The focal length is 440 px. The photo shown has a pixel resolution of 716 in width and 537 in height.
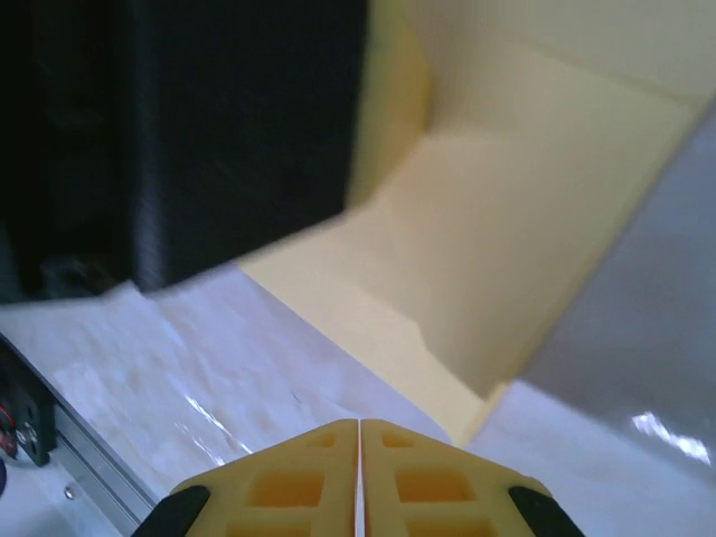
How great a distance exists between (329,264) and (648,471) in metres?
0.091

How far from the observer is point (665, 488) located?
0.308ft

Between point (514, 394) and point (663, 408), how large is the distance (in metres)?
0.031

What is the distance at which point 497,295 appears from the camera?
0.339 ft

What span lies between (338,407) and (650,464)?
84 millimetres

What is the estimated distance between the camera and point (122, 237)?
2.46 inches

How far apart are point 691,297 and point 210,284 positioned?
141 millimetres

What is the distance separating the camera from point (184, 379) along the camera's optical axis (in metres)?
0.188

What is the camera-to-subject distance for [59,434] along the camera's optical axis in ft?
0.963

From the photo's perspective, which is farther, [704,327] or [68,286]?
[704,327]

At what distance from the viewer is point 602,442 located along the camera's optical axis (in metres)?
0.099

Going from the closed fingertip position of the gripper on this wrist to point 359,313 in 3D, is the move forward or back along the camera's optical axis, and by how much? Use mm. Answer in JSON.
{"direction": "forward", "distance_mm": 33}

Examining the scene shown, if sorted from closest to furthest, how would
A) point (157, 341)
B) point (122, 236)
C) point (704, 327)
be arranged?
1. point (122, 236)
2. point (704, 327)
3. point (157, 341)

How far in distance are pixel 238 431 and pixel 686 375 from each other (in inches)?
5.91

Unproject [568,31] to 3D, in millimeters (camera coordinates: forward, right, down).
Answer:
(82, 40, -46)

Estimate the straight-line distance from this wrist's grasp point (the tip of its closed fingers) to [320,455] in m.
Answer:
0.022

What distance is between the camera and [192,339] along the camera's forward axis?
0.176m

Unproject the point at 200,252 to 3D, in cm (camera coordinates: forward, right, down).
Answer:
(6.2, -2.2, -0.3)

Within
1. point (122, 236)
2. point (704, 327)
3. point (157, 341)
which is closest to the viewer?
point (122, 236)

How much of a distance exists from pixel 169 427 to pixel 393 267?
0.152 meters

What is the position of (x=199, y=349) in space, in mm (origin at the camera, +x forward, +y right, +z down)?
(176, -64, 31)

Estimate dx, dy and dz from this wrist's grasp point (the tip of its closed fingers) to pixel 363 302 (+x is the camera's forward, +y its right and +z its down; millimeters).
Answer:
(32, 1, -27)

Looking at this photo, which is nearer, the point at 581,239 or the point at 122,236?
the point at 122,236

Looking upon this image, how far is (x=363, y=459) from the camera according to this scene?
2.97 inches

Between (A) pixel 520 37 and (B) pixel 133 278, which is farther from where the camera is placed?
(A) pixel 520 37

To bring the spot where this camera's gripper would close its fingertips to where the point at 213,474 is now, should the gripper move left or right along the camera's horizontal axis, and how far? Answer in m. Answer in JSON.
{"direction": "left", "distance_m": 0.023}

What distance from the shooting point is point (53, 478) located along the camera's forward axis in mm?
310
